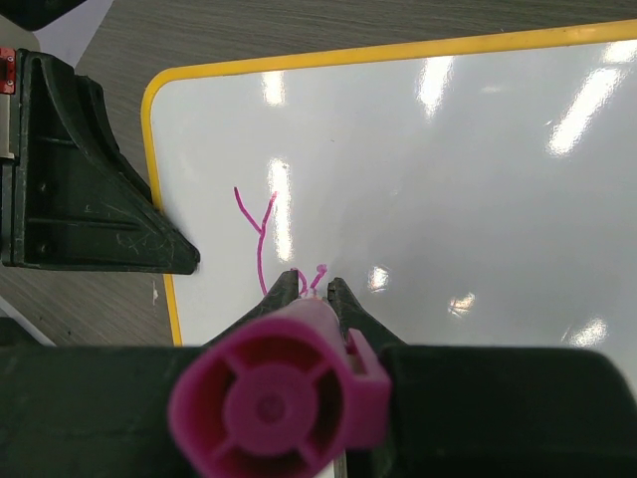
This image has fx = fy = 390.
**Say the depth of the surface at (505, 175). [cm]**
14.0 centimetres

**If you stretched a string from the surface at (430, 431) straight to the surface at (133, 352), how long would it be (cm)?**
2.6 centimetres

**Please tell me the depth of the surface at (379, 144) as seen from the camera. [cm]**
15.6 centimetres

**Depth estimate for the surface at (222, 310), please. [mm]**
218 millimetres

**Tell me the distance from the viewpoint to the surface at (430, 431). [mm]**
30 millimetres

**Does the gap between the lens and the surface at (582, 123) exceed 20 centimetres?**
nope

